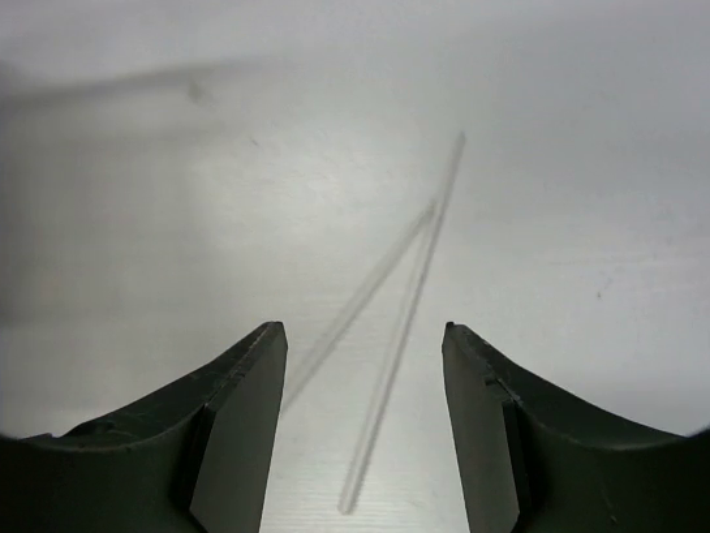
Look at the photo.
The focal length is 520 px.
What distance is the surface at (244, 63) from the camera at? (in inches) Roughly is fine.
About 13 in from the camera.
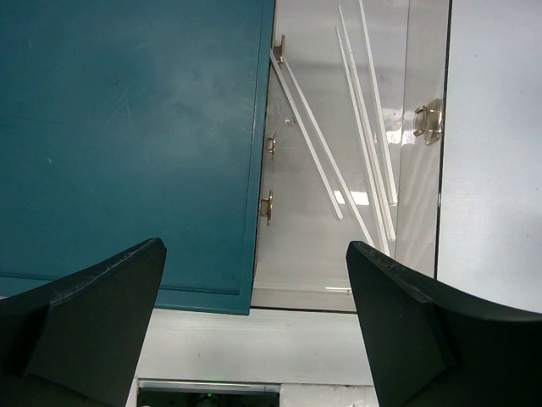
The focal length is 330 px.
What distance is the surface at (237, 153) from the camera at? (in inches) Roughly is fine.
About 10 in from the camera.
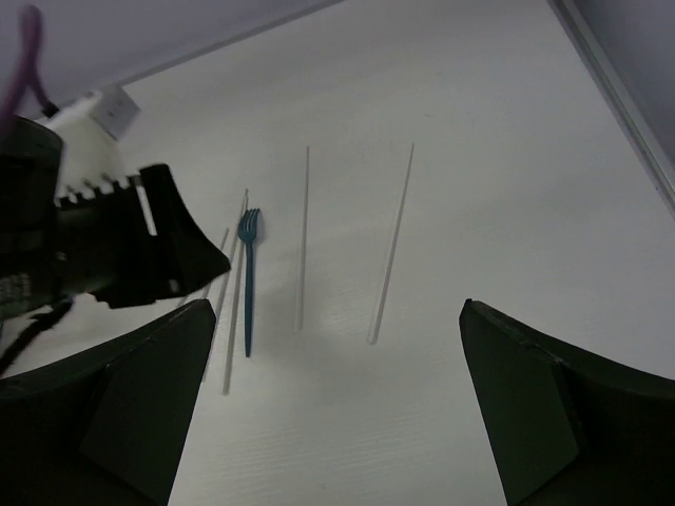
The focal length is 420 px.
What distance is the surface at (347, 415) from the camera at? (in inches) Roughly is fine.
About 15 in from the camera.
